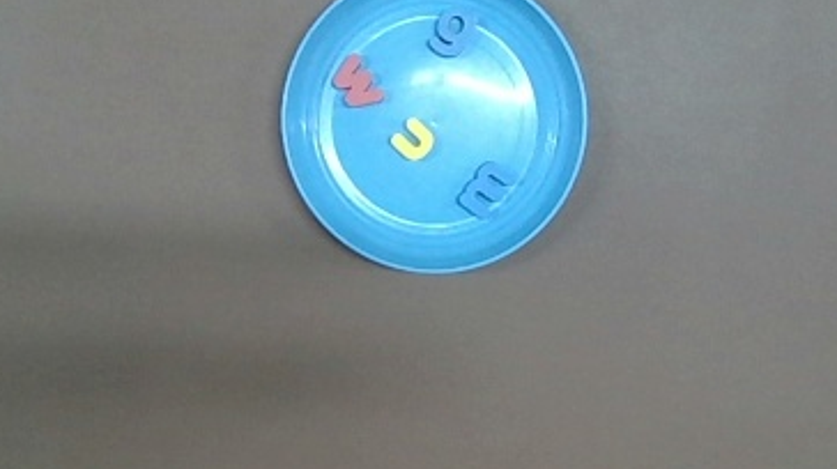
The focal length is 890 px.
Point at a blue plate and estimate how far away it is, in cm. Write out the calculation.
Position in the image: (433, 95)
Edge pixels: (281, 119), (585, 119)
Size in the image = 585 - 281 = 304 px
Actual size ≈ 19.6 cm
Depth = focal length · actual size / size in the image = 890 · 19.6 / 304 = 57.4 cm
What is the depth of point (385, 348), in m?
0.615
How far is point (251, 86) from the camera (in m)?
0.592
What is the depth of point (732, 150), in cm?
60.0
